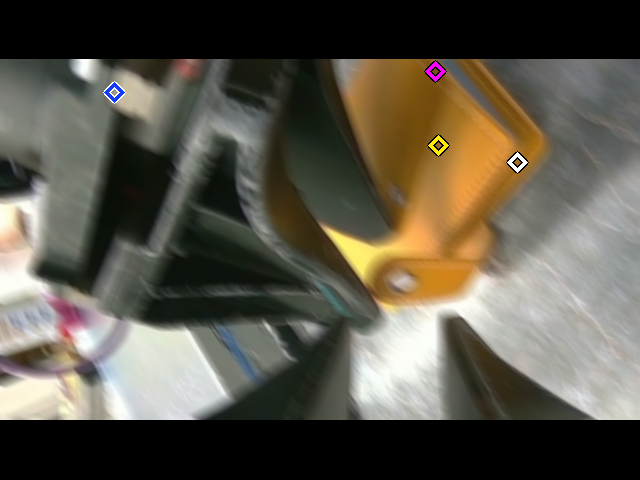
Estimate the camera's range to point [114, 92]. approx. 99 mm
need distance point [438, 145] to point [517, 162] approx. 27 mm
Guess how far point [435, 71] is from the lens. approx. 177 mm
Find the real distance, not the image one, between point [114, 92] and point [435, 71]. approx. 110 mm
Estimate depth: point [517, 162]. approx. 169 mm
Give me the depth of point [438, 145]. approx. 182 mm
